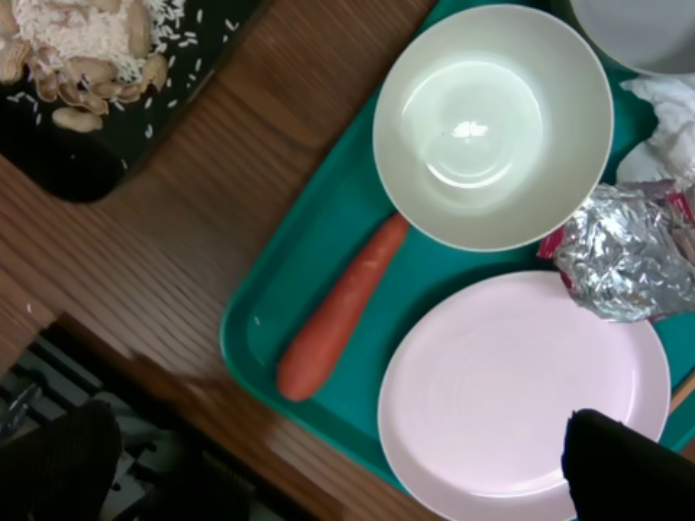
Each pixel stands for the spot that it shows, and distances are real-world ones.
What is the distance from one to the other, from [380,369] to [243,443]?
4.38 inches

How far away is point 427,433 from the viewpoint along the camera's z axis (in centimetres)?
32.1

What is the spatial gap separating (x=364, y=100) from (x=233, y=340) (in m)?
0.167

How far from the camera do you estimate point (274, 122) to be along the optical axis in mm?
278

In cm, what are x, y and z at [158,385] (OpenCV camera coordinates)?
(-12.9, 8.5, 31.8)

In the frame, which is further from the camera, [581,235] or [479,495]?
[479,495]

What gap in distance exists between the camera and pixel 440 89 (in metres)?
0.268

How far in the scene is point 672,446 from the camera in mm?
315

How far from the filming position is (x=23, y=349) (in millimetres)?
310

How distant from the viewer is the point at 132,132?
0.899 feet

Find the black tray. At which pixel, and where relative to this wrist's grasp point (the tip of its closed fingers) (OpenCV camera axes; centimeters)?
(168, 100), offset (-10.1, -12.6, 17.3)

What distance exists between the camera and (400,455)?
12.40 inches

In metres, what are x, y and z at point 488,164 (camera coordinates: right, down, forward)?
(0.084, -0.057, 0.279)

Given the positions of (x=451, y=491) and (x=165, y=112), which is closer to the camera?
(x=165, y=112)

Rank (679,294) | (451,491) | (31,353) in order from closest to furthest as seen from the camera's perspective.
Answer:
1. (679,294)
2. (31,353)
3. (451,491)

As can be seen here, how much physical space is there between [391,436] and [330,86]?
0.734 feet

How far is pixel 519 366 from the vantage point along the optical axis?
31.2 centimetres

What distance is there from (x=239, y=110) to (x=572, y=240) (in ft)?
0.670

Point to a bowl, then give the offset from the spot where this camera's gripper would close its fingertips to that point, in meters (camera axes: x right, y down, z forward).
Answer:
(494, 123), offset (0.087, -0.113, 0.179)
